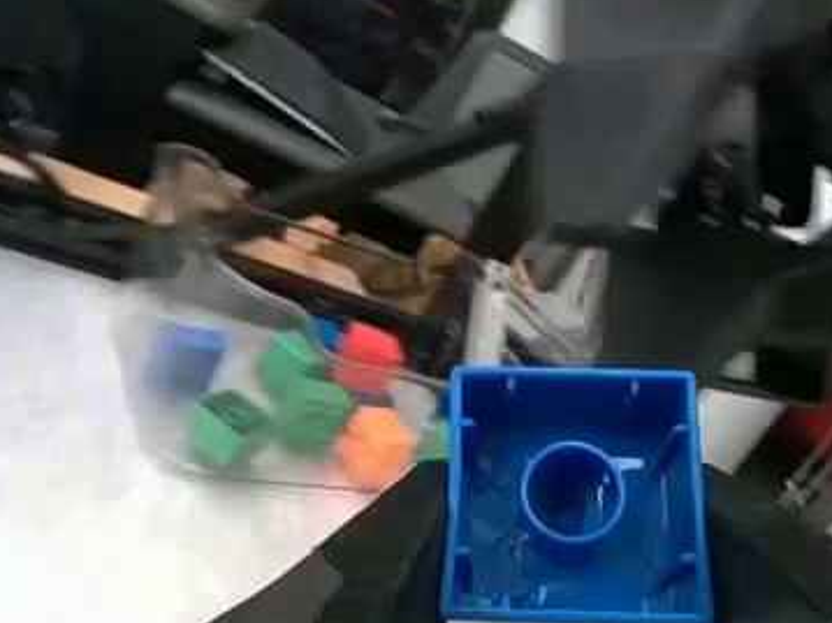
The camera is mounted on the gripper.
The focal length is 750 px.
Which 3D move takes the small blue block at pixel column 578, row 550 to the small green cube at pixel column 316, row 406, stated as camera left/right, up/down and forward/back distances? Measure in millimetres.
93 to the left; 5 up; 274 forward
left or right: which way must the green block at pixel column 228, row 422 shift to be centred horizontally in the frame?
right
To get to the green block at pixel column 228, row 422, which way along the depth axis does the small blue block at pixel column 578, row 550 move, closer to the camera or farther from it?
farther
